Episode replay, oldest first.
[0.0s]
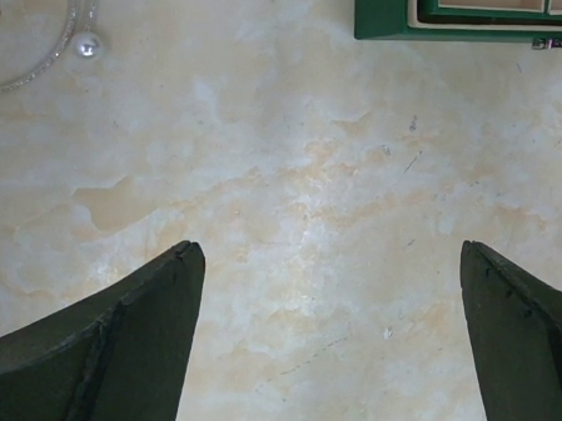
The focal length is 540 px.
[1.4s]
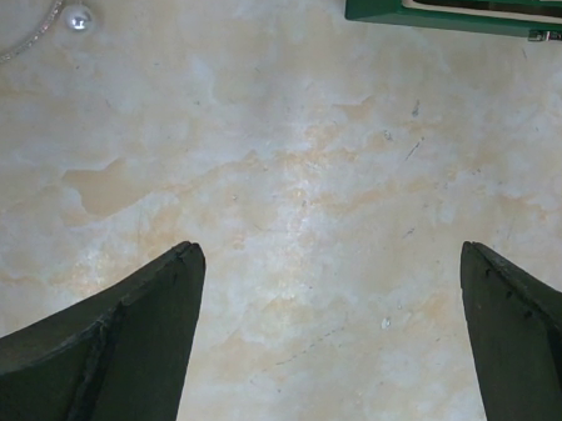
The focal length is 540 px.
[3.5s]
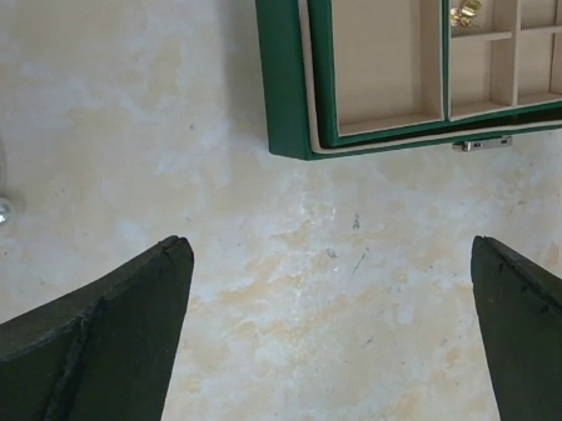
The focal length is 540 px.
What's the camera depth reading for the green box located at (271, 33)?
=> 285 mm.
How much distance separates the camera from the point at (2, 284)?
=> 286 mm.
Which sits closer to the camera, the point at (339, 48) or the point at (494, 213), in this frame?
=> The point at (339, 48).
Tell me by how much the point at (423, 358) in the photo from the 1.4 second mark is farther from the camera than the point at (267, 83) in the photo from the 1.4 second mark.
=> 86 mm.
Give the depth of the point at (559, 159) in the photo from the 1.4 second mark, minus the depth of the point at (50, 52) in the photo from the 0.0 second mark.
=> 104 mm.
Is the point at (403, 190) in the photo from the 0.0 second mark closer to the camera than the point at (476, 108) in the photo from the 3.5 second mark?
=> No.
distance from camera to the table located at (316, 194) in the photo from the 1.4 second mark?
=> 329 mm.
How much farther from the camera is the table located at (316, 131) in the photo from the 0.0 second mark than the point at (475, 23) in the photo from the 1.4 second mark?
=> 56 mm.
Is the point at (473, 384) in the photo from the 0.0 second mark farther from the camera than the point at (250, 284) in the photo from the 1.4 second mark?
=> Yes.
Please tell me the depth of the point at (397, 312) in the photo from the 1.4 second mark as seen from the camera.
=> 370 mm.
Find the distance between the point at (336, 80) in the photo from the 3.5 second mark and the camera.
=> 270 mm.
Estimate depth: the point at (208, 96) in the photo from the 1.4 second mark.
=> 294 mm.
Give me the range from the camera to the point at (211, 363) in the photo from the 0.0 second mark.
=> 344 mm.
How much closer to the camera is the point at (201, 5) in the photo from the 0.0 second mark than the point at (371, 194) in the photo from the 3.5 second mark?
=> 53 mm.
